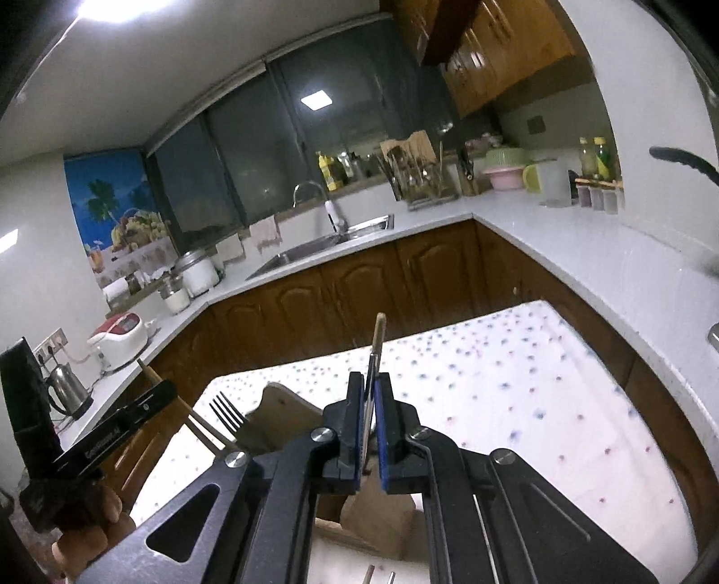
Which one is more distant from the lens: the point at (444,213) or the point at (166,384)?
The point at (444,213)
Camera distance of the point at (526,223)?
Approximately 68.7 centimeters
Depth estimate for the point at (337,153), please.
Approximately 159.3 centimeters
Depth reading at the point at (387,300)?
Approximately 126.1 centimeters
